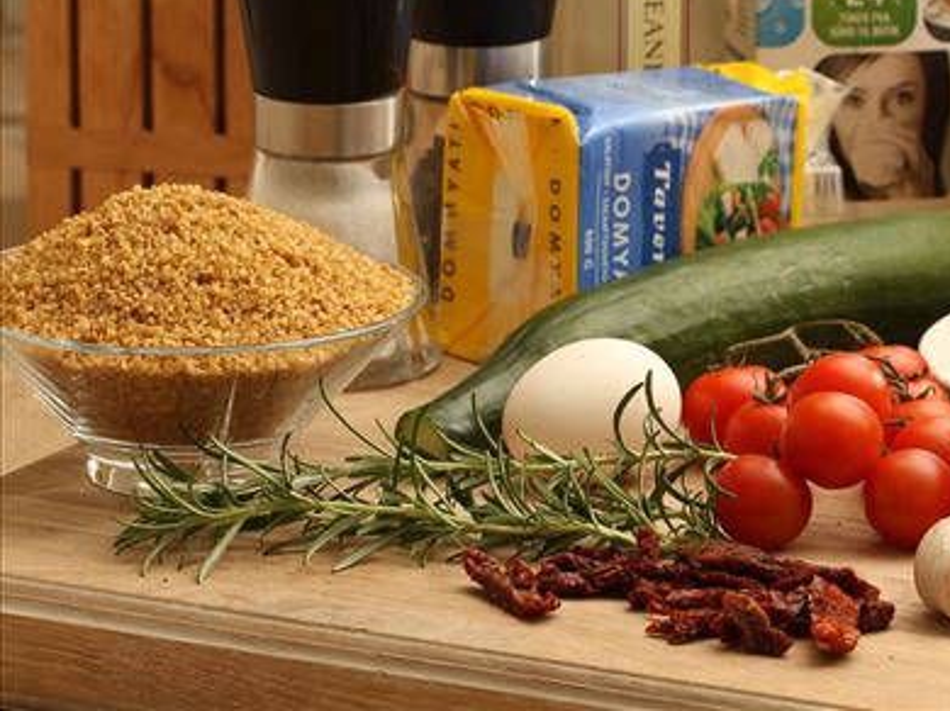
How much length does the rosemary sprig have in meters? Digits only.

0.18

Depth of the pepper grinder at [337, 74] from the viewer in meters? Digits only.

1.41

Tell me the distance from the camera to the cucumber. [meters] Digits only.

1.43

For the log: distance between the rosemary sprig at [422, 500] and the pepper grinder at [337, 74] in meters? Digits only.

0.20

